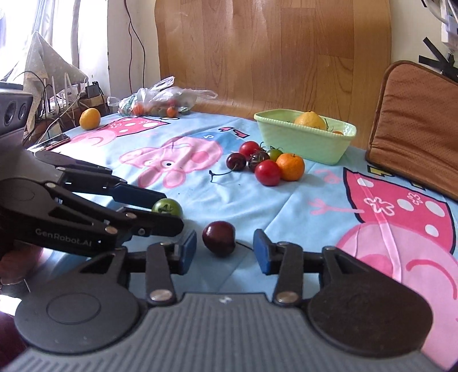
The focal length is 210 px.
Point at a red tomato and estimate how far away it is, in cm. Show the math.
Pixel: (268, 172)
Endpoints: (254, 172), (280, 172)
Span in pixels = 280 − 254 = 26 px
Real span ≈ 3.0 cm
Distance = focal length × real span / span in pixels = 210 × 3.0 / 26 = 24.2 cm
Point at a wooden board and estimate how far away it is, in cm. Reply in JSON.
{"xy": [320, 56], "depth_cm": 39.2}
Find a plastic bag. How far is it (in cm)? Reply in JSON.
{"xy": [153, 101], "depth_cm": 56.2}
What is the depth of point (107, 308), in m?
0.045
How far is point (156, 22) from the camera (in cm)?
60.9
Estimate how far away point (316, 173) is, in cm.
27.4
